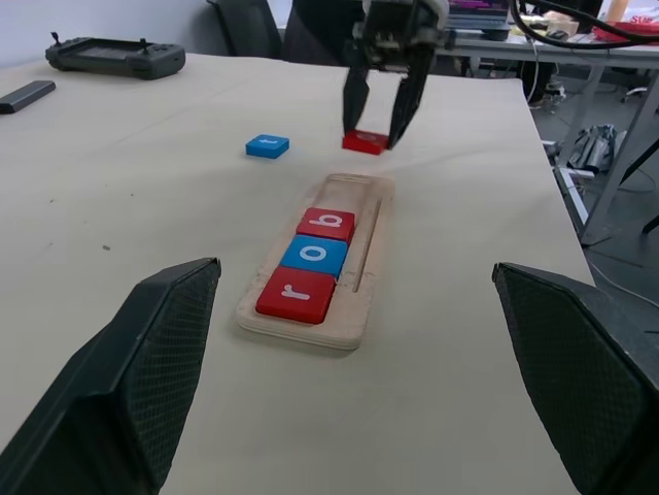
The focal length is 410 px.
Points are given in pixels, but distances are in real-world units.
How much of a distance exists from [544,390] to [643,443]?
2.1cm

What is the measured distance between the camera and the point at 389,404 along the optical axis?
0.541ft

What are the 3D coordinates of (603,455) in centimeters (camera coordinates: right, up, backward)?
(4.3, -3.2, -6.3)

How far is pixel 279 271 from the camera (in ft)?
0.718

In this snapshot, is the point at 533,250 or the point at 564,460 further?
the point at 533,250

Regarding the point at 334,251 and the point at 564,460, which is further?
the point at 334,251

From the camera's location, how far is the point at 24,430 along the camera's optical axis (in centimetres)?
5.4

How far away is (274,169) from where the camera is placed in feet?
1.129

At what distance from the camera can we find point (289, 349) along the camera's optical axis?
0.190 m

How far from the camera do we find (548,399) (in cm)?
7.7

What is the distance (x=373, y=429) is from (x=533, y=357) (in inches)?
3.57

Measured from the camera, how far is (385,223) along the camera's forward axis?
0.275 meters

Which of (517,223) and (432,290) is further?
(517,223)

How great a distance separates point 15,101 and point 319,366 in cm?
49.3

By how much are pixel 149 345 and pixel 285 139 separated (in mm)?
338

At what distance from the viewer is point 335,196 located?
30.5 centimetres

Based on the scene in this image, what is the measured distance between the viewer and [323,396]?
0.554 feet

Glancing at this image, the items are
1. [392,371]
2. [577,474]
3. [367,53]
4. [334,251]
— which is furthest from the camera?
[367,53]

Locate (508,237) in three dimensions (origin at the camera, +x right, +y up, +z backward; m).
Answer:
(0.118, 0.008, -0.269)

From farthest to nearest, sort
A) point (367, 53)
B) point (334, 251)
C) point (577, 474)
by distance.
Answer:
point (367, 53) → point (334, 251) → point (577, 474)

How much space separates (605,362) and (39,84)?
2.148ft

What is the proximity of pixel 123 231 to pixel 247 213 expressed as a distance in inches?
3.20

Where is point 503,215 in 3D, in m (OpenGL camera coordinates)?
(0.125, 0.026, -0.293)
